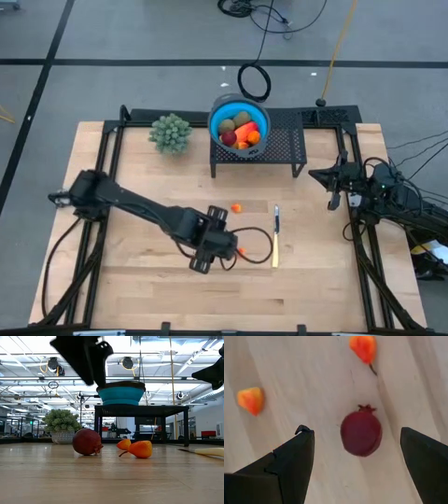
* **fingertip distance (the dark red fruit @ (360, 432)):** 7.1 cm
